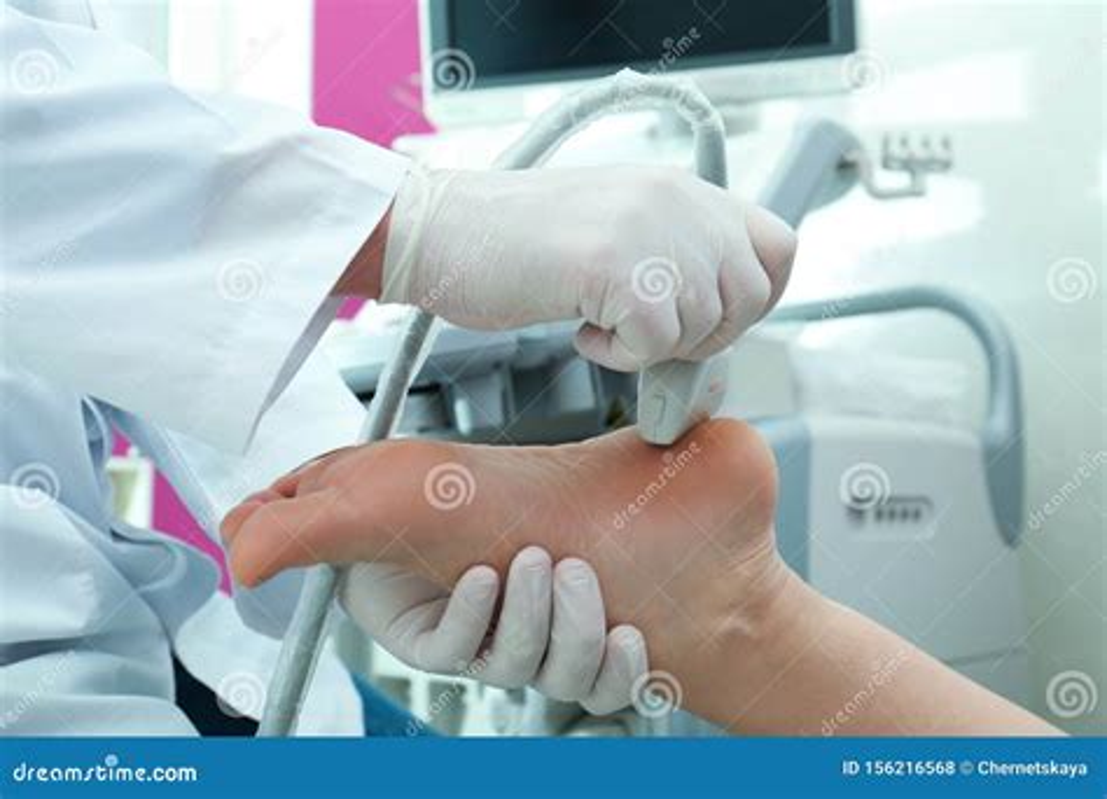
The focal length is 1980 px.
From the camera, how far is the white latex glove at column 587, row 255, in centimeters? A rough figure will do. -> 84 cm.
